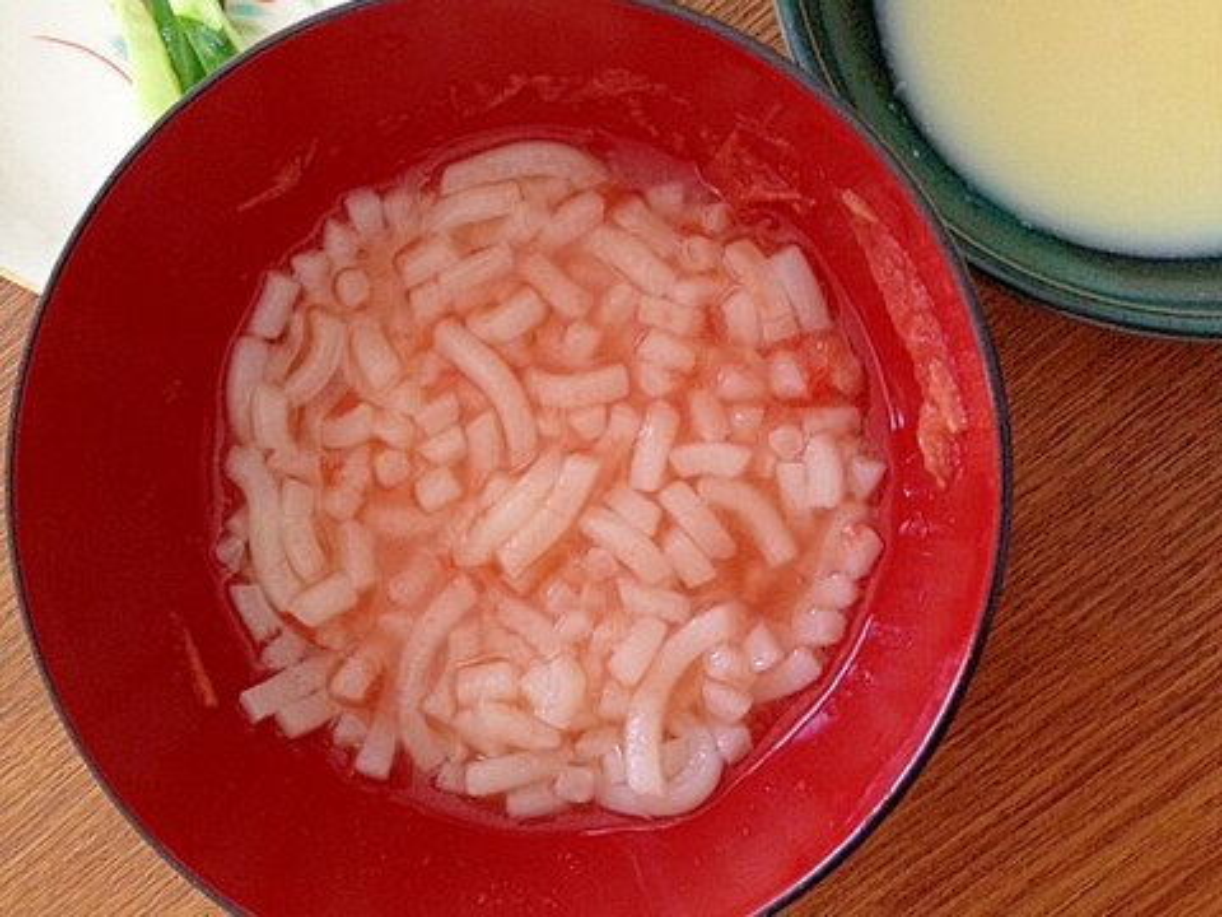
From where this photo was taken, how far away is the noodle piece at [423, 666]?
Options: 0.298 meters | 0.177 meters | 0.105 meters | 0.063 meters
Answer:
0.298 meters
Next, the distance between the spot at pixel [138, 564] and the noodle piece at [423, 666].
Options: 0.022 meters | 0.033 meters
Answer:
0.033 meters
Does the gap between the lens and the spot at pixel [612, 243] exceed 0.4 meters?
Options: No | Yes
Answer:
No
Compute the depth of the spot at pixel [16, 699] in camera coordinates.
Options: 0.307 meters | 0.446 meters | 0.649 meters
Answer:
0.307 meters
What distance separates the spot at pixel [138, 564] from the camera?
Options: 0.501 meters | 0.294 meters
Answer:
0.294 meters
